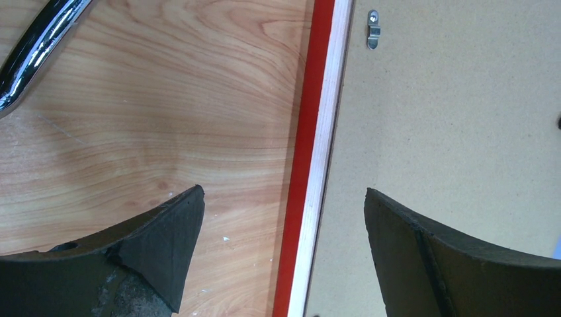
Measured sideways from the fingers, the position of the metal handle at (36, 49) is 9.8 cm to the left.
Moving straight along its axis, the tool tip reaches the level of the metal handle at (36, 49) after 2.5 cm.
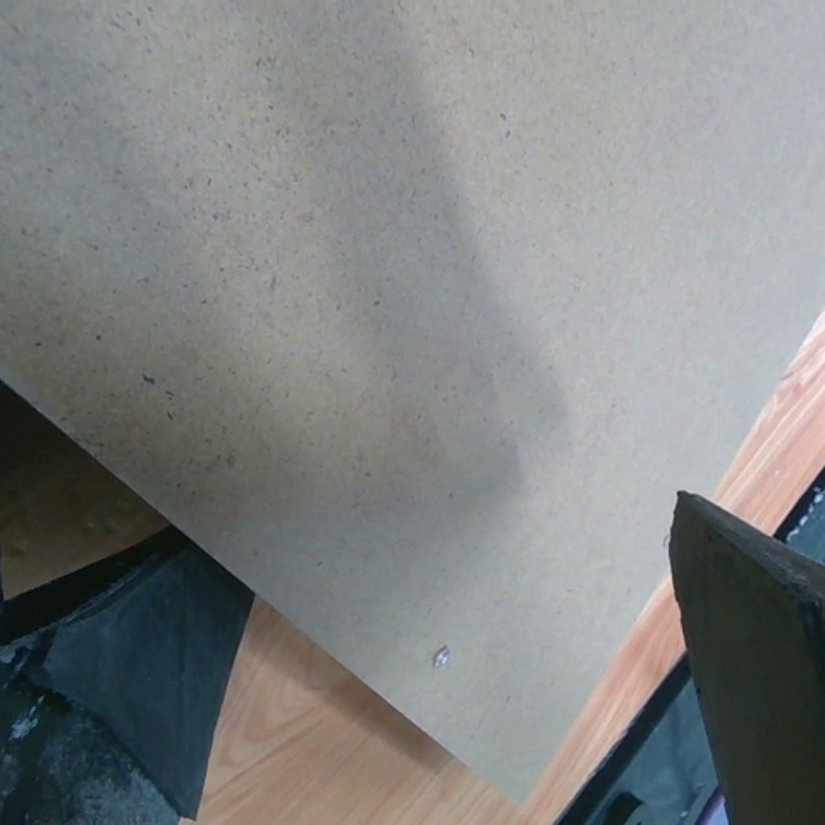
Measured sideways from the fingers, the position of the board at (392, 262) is 1.1 cm to the left.
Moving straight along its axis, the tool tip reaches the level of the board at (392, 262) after 1.8 cm.
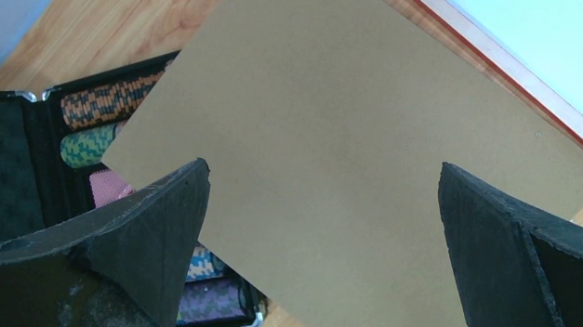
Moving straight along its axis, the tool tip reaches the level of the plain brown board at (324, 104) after 18.6 cm.
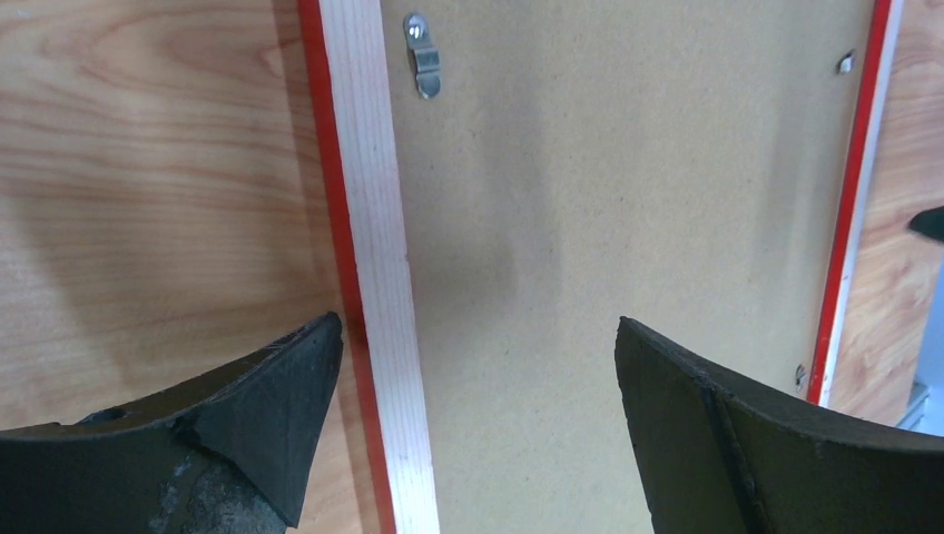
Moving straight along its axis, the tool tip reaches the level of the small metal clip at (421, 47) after 6.1 cm.
